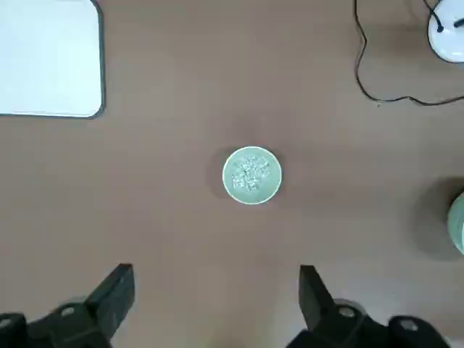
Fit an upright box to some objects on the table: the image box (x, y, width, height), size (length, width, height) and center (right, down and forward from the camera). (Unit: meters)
1. green cup: [223, 146, 59, 58]; [0.124, 0.122, 0.035]; [0.044, 0.005, 0.610] m
2. light green bowl: [223, 146, 59, 58]; [0.124, 0.122, 0.037]; [0.044, 0.005, 0.608] m

